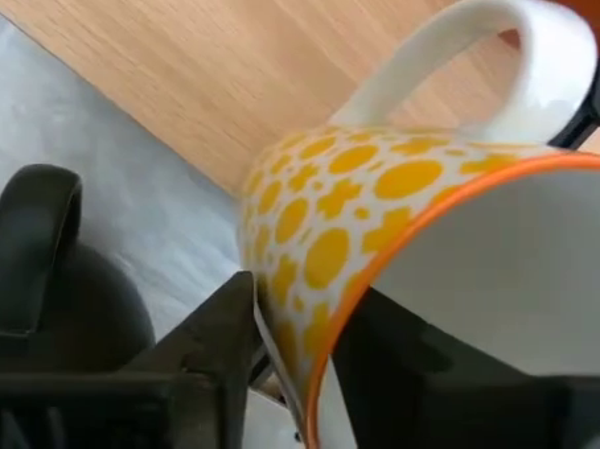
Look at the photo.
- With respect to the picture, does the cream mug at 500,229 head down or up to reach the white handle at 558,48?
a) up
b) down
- a) up
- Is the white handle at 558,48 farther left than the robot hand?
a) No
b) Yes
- a) No
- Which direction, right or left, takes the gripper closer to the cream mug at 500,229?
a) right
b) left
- a) right
